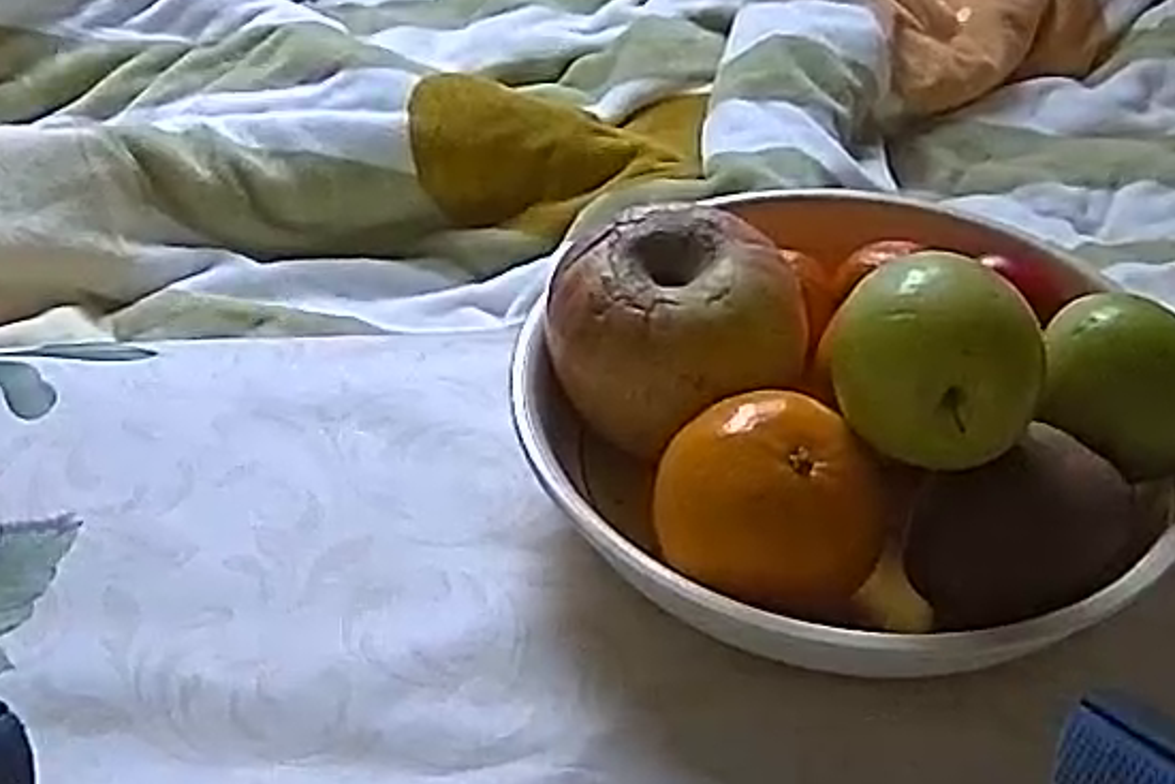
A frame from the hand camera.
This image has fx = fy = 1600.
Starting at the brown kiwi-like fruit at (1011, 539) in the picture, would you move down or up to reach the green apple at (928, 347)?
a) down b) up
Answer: b
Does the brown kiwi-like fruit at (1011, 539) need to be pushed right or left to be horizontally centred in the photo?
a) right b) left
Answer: b
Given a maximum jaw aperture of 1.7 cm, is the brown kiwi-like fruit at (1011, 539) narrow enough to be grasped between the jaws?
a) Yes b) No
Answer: b
